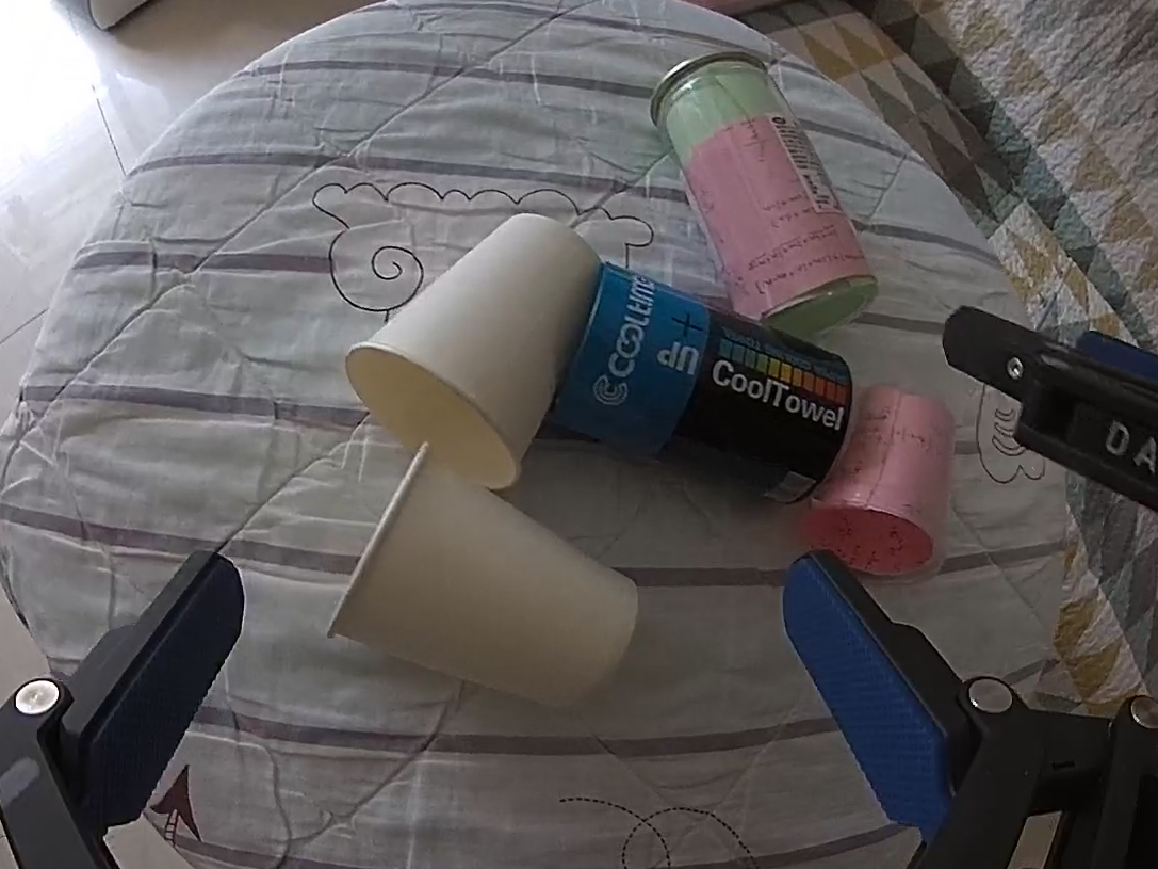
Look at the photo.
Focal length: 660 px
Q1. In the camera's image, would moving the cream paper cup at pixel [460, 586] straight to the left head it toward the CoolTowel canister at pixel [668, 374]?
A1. no

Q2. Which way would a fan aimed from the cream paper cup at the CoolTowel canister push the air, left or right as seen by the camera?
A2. right

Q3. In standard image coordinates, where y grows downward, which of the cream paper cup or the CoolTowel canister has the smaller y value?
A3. the CoolTowel canister

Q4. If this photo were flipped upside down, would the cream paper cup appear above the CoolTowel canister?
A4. yes

